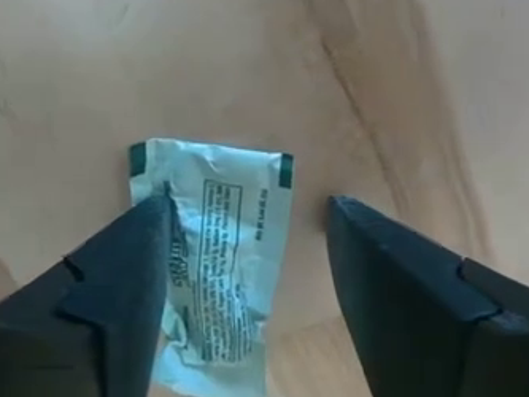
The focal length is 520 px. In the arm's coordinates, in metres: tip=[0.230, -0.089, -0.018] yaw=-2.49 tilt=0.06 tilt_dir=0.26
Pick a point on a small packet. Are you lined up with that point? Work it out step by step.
Small packet: pixel (229, 183)
Where the gripper would land: (260, 222)
Offset right in the image: about -0.006 m
Offset up in the image: about 0.015 m
Image right, in the arm's axes = (cos(yaw), sin(yaw)) = (cos(-2.49), sin(-2.49)) = (-0.795, -0.606)
Image up, in the arm's axes = (-sin(yaw), cos(yaw)) = (0.606, -0.795)
Move = offset right * image right + offset up * image up = -0.006 * (-0.795, -0.606) + 0.015 * (0.606, -0.795) = (0.014, -0.008) m
Target = tip + move = (0.230, -0.089) + (0.014, -0.008) = (0.244, -0.097) m
Distance to move = sqrt(0.014^2 + (-0.008)^2) = 0.016 m
Lined up (within 0.02 m)? 0.016 < 0.02, so yes
